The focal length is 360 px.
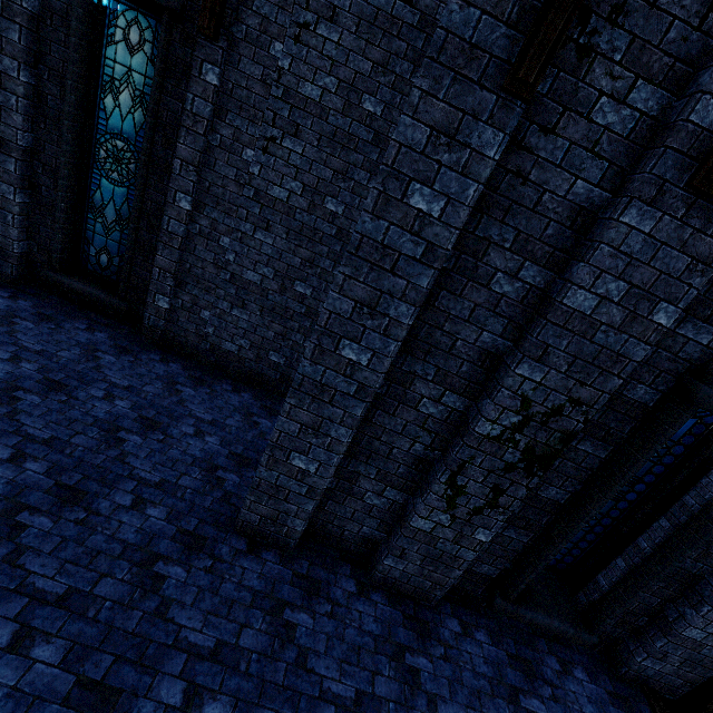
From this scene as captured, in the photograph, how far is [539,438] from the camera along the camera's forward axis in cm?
368

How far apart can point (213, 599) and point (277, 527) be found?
0.97 metres

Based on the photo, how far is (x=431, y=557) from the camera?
445 centimetres

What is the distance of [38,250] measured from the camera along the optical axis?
277 inches

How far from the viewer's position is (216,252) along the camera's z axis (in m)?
6.54

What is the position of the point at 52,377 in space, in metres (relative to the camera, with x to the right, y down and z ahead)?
(-4.70, 0.32, 5.52)

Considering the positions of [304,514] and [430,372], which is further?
[304,514]

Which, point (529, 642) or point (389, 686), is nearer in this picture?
point (389, 686)

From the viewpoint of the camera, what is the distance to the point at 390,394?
3965 millimetres

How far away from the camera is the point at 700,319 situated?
337cm

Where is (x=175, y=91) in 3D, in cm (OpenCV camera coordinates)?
(-295, -432, 582)

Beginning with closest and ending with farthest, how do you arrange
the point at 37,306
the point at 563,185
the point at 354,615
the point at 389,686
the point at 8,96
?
1. the point at 563,185
2. the point at 389,686
3. the point at 354,615
4. the point at 8,96
5. the point at 37,306

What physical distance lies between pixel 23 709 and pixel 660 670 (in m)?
7.19

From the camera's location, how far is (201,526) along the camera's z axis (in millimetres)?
4445

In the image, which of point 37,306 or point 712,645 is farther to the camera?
point 37,306

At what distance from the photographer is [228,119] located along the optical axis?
5.72m

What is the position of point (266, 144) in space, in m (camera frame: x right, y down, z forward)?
(-1.46, -3.46, 5.80)

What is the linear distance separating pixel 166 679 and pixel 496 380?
4.08 meters

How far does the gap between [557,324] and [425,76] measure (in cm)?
229

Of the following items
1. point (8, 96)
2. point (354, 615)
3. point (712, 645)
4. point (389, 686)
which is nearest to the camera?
point (389, 686)

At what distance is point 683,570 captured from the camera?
179 inches

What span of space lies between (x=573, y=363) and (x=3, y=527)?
585 centimetres

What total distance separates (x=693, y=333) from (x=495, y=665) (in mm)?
4467
